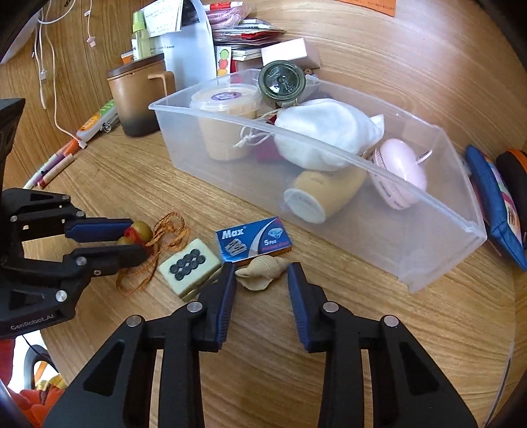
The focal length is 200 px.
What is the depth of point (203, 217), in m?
0.160
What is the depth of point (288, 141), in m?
0.100
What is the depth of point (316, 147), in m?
0.093
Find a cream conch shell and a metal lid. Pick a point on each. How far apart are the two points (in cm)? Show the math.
Cream conch shell: pixel (262, 269), depth ≈ 12.1 cm
Metal lid: pixel (136, 64), depth ≈ 16.3 cm
Gap in the image plane ≈ 27.4 cm
Depth gap = 16.3 − 12.1 = 4.2 cm
Straight-line distance = √(gap in the image plane² + depth gap²) = √(27.4² + 4.2²) = 27.7 cm
